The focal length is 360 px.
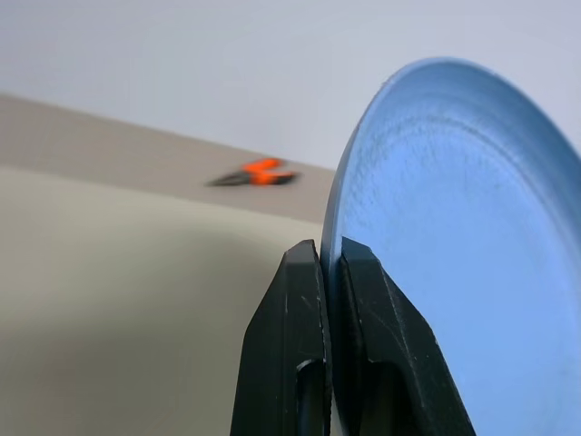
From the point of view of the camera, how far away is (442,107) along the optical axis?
0.165 m

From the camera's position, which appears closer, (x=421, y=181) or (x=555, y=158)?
(x=421, y=181)

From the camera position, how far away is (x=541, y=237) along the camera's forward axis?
0.196 metres

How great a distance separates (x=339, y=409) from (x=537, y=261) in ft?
0.556

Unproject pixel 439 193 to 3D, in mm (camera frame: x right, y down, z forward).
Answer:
(63, -11, 154)

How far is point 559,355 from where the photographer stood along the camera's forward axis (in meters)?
0.172

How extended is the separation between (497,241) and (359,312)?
0.450 feet

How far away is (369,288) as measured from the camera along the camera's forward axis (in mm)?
71

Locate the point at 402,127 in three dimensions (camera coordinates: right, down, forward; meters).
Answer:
(0.046, -0.038, 0.149)

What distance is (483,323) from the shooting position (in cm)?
14.6

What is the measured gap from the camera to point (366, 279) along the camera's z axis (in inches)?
2.90

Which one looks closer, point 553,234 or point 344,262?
point 344,262

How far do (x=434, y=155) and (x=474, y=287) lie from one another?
59 millimetres

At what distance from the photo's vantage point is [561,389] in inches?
6.53

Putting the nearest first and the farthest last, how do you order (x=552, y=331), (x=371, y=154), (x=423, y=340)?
(x=423, y=340) < (x=371, y=154) < (x=552, y=331)

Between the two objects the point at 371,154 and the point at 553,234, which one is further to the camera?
the point at 553,234

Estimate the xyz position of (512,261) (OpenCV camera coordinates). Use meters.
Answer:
(0.108, 0.020, 0.176)

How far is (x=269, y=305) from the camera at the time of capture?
70 millimetres

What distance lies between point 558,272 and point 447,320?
0.111 m

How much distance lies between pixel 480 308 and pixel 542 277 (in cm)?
6.6

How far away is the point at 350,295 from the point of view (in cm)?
7.1

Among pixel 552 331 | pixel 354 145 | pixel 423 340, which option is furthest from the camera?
pixel 552 331
